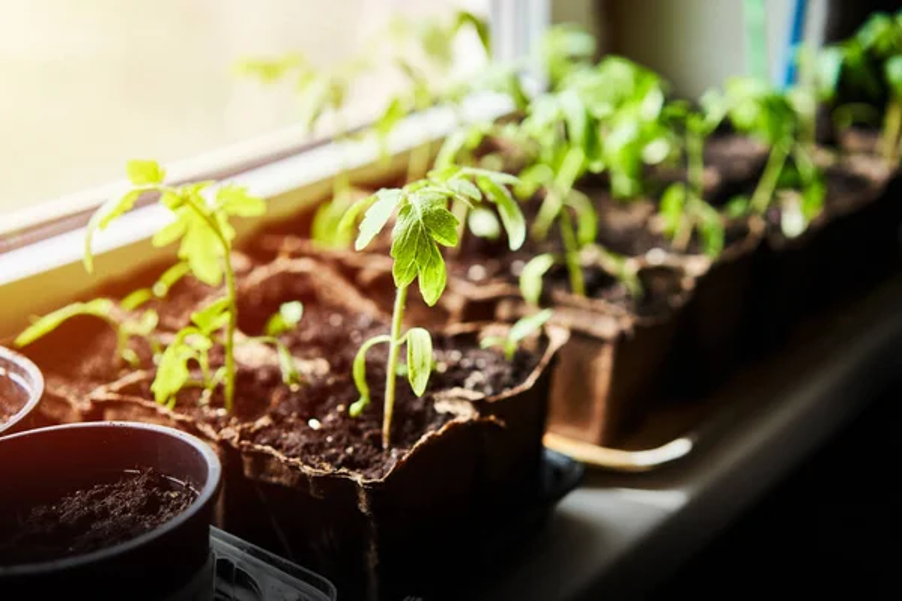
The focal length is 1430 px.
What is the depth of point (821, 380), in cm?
70.5
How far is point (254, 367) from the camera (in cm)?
56.3
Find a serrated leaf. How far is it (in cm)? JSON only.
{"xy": [63, 316], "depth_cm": 52.7}
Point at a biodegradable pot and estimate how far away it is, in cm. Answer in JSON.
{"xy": [608, 358], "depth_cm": 60.2}
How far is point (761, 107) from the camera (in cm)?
66.1
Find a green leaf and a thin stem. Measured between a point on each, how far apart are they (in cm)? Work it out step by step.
Green leaf: pixel (423, 244), depth: about 43.8 cm
Thin stem: pixel (230, 299), depth: about 51.1 cm
Difference across the image: about 7.2 cm
Depth difference = 51.1 - 43.8 = 7.3 cm
Distance = sqrt(difference across the image^2 + depth difference^2) = sqrt(7.2^2 + 7.3^2) = 10.3 cm
